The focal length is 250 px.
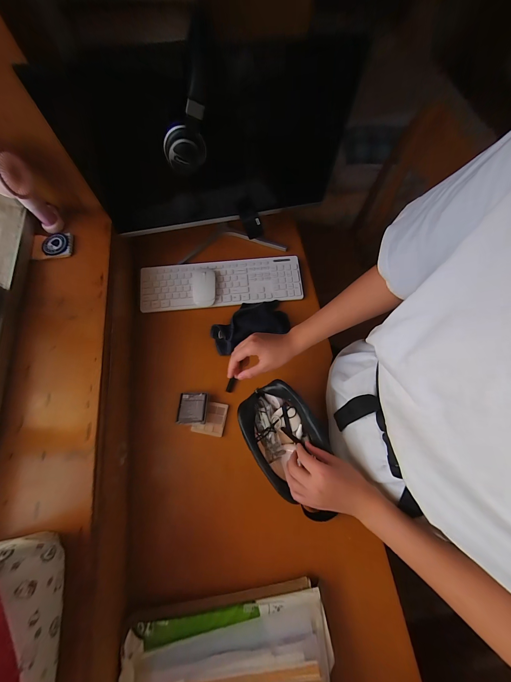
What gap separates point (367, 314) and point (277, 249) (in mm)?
399

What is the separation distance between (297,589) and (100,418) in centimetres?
46.8

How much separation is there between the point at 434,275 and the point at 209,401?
1.590 feet

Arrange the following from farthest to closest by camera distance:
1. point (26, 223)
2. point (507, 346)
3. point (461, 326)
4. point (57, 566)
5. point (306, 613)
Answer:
1. point (26, 223)
2. point (306, 613)
3. point (57, 566)
4. point (461, 326)
5. point (507, 346)

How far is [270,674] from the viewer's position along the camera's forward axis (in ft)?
1.264

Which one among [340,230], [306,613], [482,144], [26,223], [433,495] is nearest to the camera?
[433,495]

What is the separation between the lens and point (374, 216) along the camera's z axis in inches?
47.04

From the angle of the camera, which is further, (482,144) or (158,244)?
(482,144)

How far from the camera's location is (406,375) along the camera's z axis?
287 millimetres

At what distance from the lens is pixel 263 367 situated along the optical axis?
1.490 feet

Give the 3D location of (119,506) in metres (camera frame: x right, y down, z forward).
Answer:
(-0.256, 0.311, 0.470)

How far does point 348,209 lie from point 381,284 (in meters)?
0.927

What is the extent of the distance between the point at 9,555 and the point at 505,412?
53.2 centimetres

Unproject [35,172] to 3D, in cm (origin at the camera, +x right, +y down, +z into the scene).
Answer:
(-48.2, -36.9, 54.9)

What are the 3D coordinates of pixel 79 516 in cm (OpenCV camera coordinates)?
(-27.5, 27.5, 39.2)

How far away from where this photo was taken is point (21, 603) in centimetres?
28.8

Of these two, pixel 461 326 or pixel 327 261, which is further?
pixel 327 261

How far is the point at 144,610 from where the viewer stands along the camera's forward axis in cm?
44.5

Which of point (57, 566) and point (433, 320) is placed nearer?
point (433, 320)

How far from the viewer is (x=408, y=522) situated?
13.49 inches

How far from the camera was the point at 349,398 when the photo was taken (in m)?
0.425

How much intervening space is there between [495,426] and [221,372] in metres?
0.548

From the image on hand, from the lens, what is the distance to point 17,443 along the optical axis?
43.9 cm
